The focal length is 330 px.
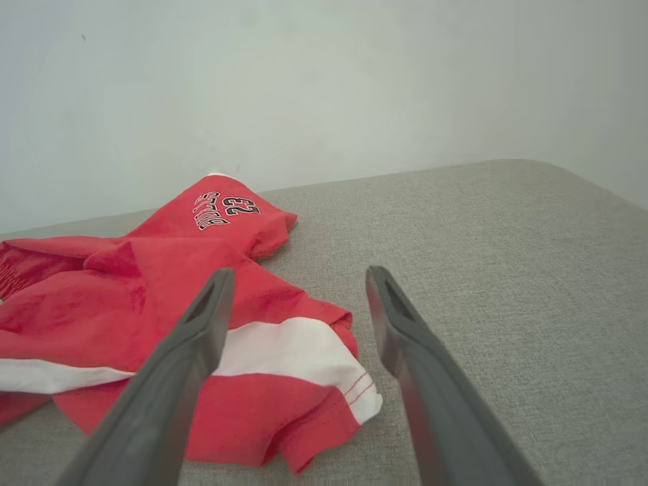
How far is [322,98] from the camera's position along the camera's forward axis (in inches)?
23.19

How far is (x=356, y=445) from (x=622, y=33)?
2.492ft

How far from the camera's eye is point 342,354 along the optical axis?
17.7cm

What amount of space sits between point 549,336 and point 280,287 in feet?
0.555

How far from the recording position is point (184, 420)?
0.225 feet

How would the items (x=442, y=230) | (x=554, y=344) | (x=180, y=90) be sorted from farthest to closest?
1. (x=180, y=90)
2. (x=442, y=230)
3. (x=554, y=344)

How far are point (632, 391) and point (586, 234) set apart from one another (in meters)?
0.162

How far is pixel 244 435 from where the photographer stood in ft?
0.510

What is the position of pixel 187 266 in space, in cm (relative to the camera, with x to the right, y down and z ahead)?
(-9.1, 1.6, 21.8)

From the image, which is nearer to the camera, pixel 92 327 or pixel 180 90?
pixel 92 327

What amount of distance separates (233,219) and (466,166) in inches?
13.79

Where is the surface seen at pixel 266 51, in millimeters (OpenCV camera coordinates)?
(-93, -308, 553)

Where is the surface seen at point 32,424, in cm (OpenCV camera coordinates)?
(-18.2, 11.3, 18.7)

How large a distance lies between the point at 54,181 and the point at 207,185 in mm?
486

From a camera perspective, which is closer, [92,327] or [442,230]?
[92,327]

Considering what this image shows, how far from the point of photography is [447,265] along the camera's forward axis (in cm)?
26.6

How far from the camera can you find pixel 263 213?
321 millimetres

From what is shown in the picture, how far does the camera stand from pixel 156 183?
639 millimetres

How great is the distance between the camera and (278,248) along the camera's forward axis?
311 mm

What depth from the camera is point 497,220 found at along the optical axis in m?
0.320

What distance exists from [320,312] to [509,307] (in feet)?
0.419

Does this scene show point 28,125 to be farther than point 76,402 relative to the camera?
Yes

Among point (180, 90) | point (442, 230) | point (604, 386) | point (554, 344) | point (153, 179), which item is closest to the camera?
point (604, 386)
